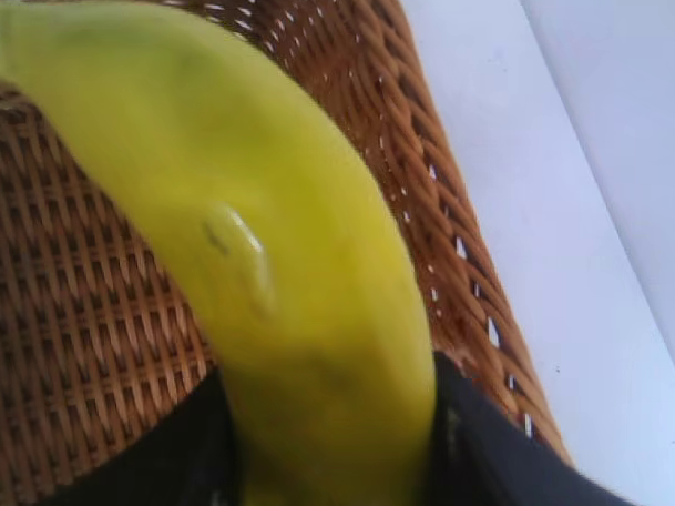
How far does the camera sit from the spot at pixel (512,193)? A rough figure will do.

26 cm.

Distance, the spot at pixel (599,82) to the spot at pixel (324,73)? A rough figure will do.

18 cm.

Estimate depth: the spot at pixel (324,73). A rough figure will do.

19 cm.

